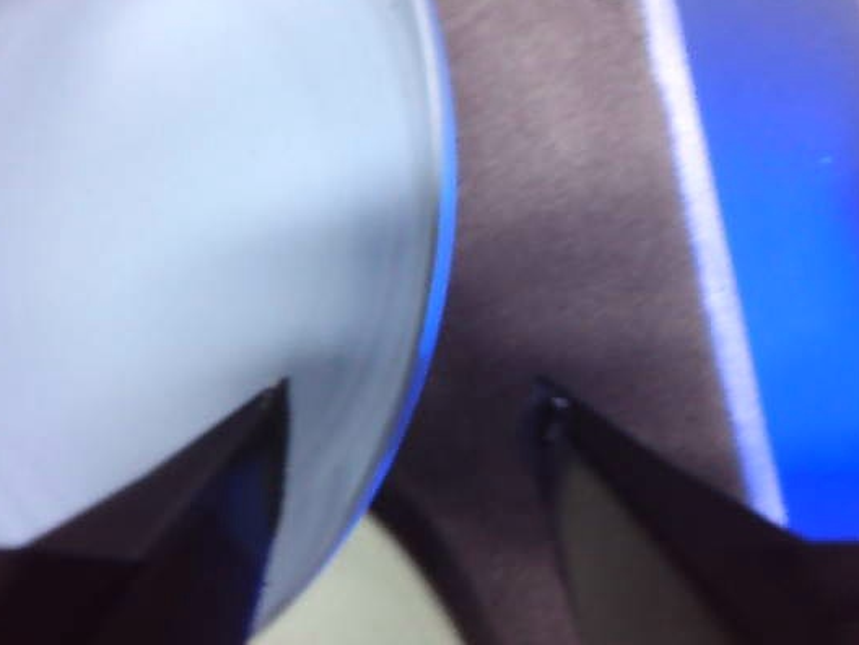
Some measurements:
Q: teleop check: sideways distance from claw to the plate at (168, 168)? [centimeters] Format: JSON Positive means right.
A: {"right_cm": -6.8}
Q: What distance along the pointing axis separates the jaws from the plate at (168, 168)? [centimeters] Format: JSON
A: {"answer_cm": 9.4}
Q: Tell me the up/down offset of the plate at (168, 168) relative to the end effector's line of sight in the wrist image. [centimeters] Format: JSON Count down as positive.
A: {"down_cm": -2.2}
